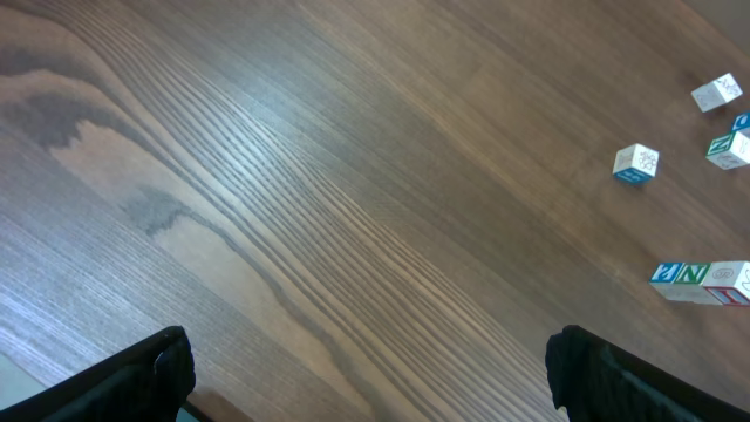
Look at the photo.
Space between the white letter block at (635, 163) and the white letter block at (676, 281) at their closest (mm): 93
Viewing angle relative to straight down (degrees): 14
